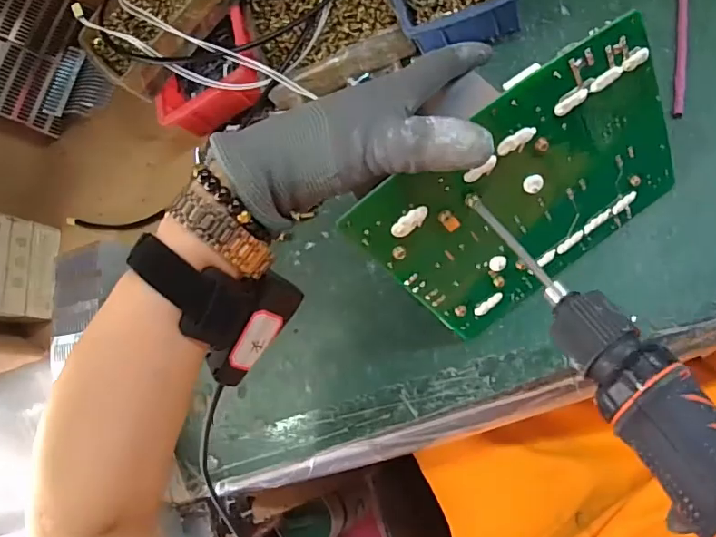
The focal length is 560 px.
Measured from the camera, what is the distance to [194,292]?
0.27m

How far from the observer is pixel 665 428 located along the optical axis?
180 millimetres

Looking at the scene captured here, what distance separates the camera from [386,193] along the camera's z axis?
27.2 cm

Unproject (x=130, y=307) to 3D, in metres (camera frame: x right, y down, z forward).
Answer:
(-0.110, 0.015, 0.253)

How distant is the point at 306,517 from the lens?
0.65m

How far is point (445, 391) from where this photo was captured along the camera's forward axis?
15.30 inches

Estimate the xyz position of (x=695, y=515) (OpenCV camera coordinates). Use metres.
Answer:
(0.124, 0.090, 0.164)

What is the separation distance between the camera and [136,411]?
0.24 metres

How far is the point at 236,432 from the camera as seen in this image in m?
0.45

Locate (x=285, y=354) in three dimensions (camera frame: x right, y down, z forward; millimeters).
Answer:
(-59, 68, 442)

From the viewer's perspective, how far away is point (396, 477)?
0.82 m

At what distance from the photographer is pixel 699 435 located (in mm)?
170
